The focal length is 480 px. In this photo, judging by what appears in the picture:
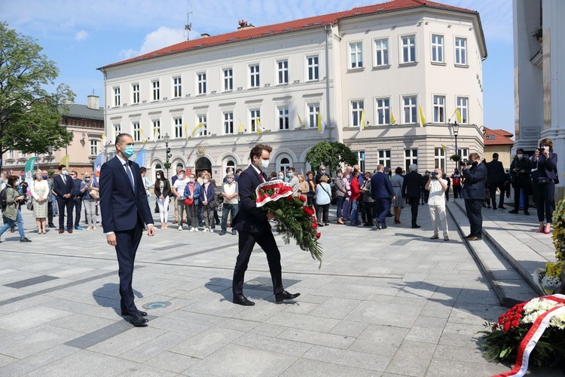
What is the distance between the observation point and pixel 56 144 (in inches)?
1813

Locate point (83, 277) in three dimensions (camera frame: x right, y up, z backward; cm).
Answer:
(-314, -141, -758)

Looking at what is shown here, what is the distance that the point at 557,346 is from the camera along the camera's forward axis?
3678 mm

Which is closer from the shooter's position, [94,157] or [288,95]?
[288,95]

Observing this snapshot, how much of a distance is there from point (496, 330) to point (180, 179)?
1257 cm

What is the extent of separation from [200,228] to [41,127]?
3507 cm

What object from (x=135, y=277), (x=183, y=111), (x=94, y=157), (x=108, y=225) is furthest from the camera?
(x=94, y=157)

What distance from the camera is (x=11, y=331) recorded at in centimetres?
497

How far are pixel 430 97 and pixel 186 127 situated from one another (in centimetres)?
2152

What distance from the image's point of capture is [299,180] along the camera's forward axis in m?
15.9

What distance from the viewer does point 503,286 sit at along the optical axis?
239 inches

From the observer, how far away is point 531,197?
56.0ft

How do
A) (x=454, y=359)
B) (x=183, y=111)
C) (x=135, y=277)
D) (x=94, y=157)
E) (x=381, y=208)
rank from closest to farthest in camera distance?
(x=454, y=359), (x=135, y=277), (x=381, y=208), (x=183, y=111), (x=94, y=157)

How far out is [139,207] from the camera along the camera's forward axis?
543 centimetres

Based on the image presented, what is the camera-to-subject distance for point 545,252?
7773 millimetres

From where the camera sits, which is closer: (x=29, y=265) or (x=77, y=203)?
(x=29, y=265)

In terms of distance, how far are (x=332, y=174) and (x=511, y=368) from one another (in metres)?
28.9

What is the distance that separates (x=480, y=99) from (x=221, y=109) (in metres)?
23.6

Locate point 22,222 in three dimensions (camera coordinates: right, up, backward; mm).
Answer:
(-7035, -926, -12969)

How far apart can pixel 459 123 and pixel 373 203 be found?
2407cm

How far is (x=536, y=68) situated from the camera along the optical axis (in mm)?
19531

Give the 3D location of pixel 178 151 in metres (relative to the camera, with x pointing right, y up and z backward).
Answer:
(-9.70, 3.42, -44.94)
